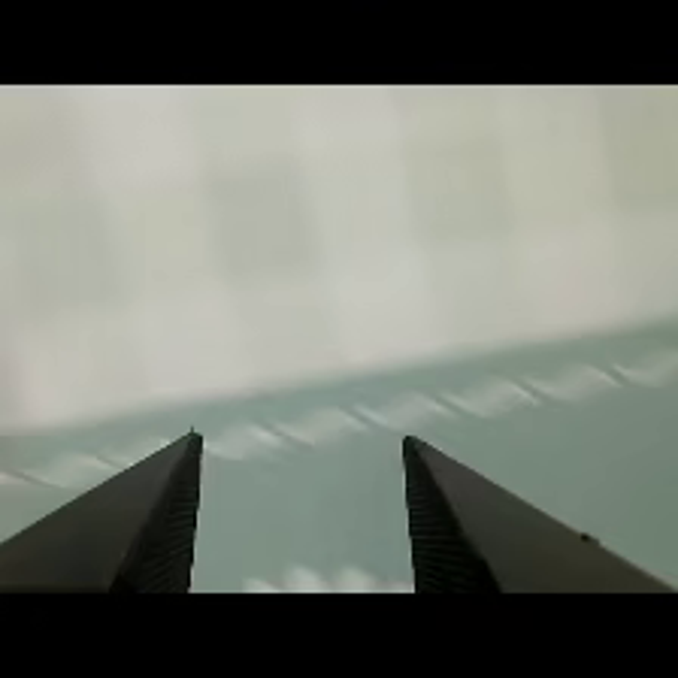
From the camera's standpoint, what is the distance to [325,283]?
0.916 ft

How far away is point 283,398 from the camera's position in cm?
28.4

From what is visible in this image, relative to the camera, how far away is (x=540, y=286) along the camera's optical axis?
28.3 cm

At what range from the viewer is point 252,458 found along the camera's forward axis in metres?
0.287

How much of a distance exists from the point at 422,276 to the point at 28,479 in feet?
0.566

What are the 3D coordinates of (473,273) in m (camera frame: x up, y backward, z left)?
(0.030, -0.282, -0.061)

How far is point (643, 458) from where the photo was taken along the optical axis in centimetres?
29.1

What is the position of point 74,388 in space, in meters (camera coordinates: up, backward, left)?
(-0.015, -0.281, 0.093)

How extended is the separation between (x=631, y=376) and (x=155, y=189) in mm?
199

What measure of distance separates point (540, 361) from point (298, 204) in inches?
4.44

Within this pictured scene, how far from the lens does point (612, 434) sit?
0.953 ft

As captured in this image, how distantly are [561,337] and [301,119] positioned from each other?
13.1 centimetres

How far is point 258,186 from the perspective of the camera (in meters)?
0.272

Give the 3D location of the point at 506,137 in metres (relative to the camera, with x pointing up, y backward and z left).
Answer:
(0.081, -0.275, -0.072)

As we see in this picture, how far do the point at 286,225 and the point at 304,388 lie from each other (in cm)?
6.3

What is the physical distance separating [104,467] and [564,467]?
18.2 centimetres

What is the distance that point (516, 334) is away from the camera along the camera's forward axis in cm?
28.5

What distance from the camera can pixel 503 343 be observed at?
0.285 meters
